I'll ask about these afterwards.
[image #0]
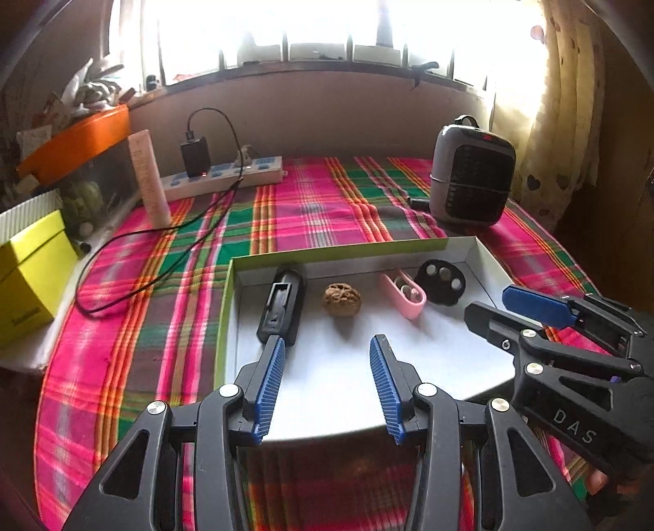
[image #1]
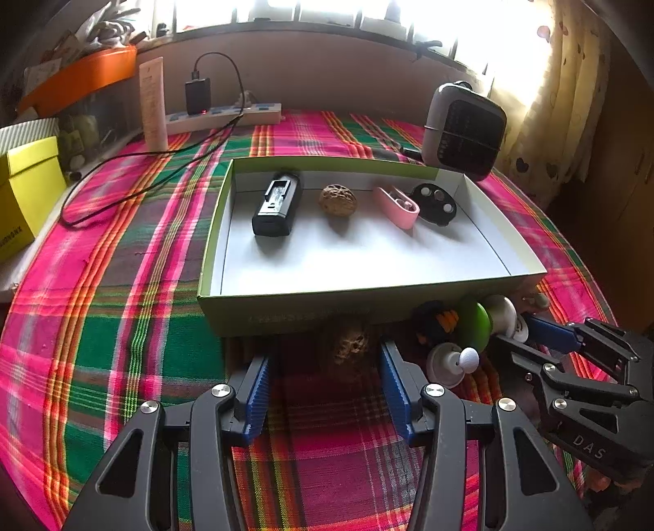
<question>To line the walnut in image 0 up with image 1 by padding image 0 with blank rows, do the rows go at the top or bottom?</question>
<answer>Bottom.</answer>
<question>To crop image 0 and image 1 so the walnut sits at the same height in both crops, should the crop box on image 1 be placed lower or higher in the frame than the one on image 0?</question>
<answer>Higher.</answer>
